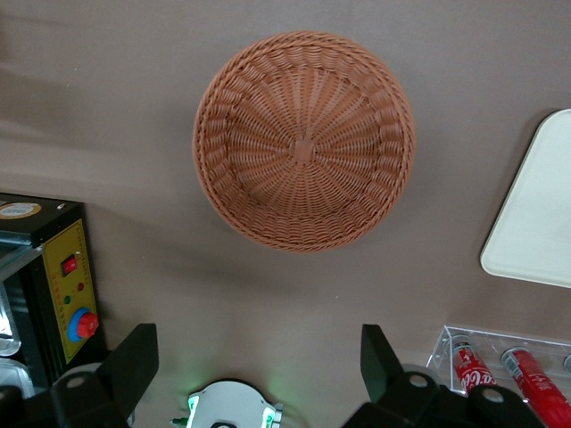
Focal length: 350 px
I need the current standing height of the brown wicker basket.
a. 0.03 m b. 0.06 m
b.

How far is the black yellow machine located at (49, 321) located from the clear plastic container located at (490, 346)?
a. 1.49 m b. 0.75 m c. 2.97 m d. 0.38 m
b.

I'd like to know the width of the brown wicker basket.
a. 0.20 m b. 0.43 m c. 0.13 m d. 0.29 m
d.

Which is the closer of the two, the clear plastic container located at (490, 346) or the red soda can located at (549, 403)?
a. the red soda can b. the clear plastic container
a.

